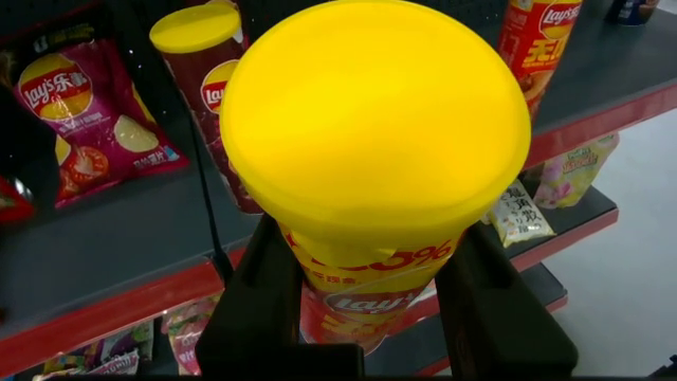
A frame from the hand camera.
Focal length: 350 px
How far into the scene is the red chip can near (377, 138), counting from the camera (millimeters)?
Depth: 61 mm.
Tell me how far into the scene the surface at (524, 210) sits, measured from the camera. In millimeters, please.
The camera is 841 mm from the surface at (524, 210).
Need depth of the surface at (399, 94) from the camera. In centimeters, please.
The depth is 6.5 cm.
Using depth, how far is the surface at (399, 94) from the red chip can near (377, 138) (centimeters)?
Approximately 1.1 cm.
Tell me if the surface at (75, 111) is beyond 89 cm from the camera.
No
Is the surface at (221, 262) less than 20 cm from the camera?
No
